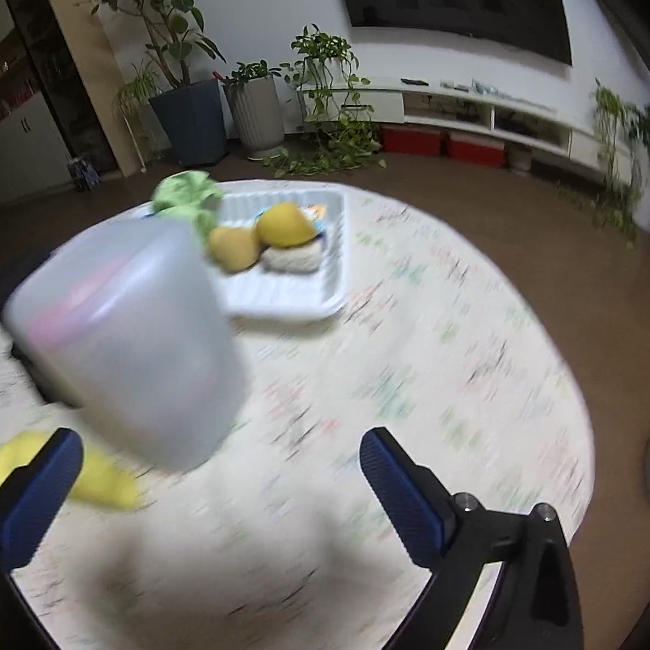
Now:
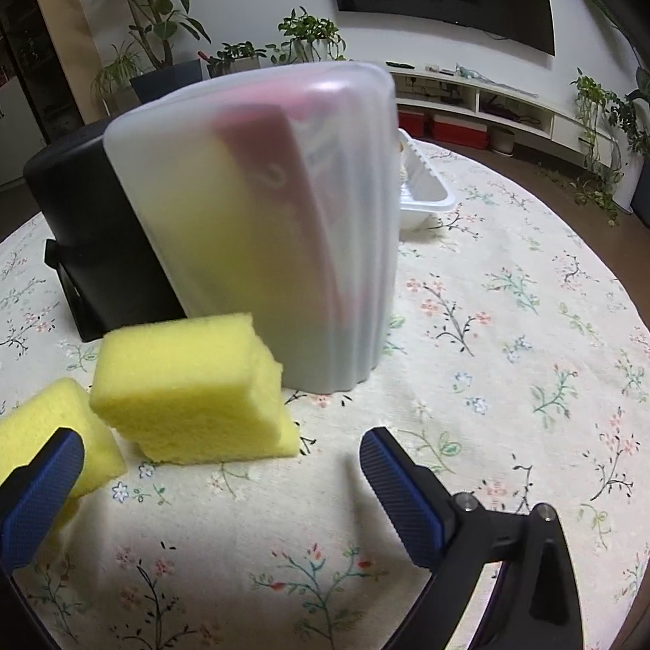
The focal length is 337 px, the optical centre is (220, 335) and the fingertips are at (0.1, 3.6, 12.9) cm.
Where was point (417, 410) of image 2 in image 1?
[220, 504]
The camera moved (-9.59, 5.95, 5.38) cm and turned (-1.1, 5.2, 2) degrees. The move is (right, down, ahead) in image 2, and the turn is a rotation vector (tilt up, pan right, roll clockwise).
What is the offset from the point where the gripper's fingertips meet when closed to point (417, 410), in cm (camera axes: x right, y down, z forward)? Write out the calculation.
In image 1: (220, 504)
Lens distortion: too large to triangulate
Estimated depth: about 12.7 cm
Right of the camera: about 8.6 cm
Down from the camera: about 3.3 cm
Offset = (right, down, depth) - fingertips = (8.6, 3.3, 12.7) - (0.1, 3.6, 12.9) = (8.5, -0.3, -0.2) cm
Would the fingertips close on that exact spot? no
